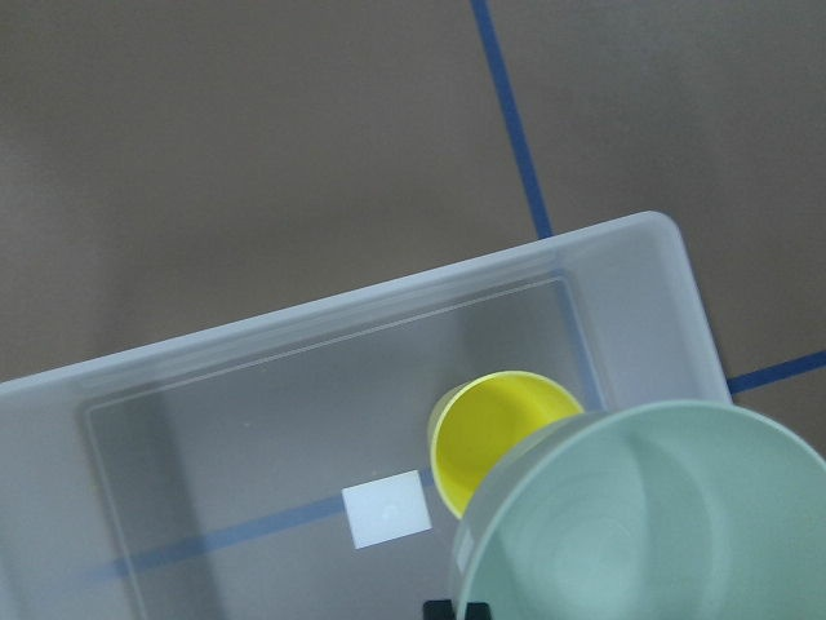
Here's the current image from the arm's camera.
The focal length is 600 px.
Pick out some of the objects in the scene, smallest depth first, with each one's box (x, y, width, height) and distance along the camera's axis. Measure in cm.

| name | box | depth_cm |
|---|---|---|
| clear plastic bin | [0, 213, 730, 407] | 33.7 |
| yellow cup | [427, 371, 155, 147] | 35.5 |

